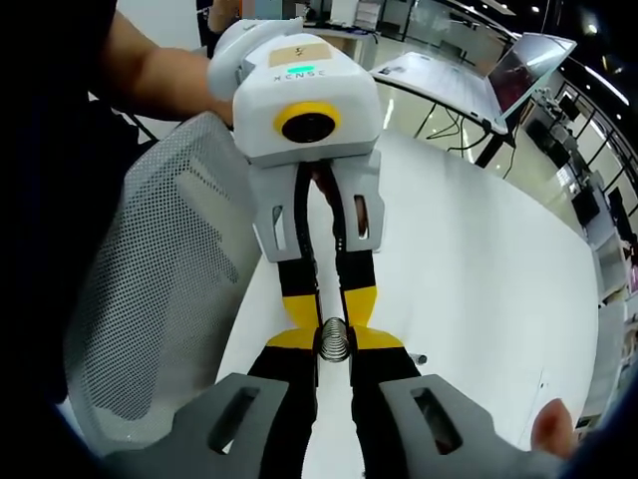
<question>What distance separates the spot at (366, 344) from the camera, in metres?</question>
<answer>0.086 m</answer>
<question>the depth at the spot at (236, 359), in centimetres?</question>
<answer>20.2 cm</answer>
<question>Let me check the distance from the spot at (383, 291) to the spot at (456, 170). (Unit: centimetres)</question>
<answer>32.1 cm</answer>
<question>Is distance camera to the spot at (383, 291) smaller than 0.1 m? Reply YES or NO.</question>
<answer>NO</answer>
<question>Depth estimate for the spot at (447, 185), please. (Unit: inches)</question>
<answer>13.9 in</answer>
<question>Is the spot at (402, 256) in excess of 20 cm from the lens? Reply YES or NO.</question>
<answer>YES</answer>
